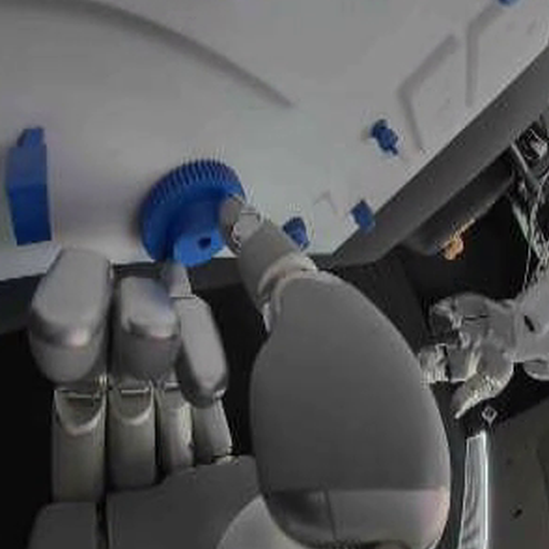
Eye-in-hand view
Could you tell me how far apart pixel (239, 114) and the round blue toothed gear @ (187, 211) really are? Approximately 4.5 centimeters
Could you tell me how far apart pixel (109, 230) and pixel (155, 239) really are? Approximately 2.5 centimeters
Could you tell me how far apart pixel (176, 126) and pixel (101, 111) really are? Approximately 3.1 centimeters
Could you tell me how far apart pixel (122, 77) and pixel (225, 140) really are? Approximately 5.5 centimeters
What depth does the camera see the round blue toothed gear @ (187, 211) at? Approximately 11.8 centimeters
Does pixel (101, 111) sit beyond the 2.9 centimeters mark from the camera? Yep
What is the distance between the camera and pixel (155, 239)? Approximately 12.1 centimeters
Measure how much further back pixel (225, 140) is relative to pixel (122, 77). Approximately 4.9 centimeters
